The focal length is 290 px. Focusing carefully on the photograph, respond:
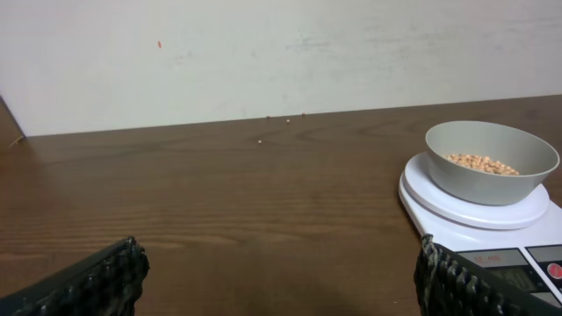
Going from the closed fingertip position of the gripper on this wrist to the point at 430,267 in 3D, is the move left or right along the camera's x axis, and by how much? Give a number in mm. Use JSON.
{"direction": "right", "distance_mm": 48}

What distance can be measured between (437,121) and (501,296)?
0.550 m

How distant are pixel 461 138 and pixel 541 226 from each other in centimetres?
12.2

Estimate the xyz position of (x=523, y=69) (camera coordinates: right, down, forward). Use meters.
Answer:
(0.497, -0.184, 0.583)

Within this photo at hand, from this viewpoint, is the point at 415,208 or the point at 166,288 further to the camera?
the point at 415,208

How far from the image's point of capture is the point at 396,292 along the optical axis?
25.4 cm

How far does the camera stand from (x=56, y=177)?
462 millimetres

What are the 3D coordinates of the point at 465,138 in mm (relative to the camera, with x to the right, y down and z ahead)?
(226, -25, 350)

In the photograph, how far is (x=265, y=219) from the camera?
347mm

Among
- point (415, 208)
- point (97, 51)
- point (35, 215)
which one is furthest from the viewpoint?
point (97, 51)

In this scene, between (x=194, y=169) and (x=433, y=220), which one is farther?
(x=194, y=169)

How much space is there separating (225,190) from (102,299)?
0.326m

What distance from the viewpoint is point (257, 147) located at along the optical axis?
1.649ft

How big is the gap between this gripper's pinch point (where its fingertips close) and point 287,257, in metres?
0.212

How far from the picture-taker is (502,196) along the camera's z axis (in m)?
0.269

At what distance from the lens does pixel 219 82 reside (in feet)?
1.883

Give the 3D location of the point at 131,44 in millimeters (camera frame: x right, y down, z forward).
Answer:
(-285, -215, 531)

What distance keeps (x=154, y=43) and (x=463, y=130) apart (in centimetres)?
52.9

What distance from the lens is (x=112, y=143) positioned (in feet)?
1.832

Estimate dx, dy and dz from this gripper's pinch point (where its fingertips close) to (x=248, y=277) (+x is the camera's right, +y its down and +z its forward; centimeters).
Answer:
(-3.3, 8.3, 18.2)

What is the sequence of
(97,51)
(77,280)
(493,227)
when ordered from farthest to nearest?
(97,51), (493,227), (77,280)

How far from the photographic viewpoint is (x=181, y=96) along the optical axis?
58.5 cm

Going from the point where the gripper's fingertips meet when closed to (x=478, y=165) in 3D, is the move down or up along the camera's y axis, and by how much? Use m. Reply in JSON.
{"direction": "up", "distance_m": 0.026}

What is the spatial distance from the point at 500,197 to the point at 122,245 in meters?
0.317

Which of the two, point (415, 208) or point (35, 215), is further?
point (35, 215)

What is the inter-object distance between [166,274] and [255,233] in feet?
0.332

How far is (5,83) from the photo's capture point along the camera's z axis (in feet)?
1.832
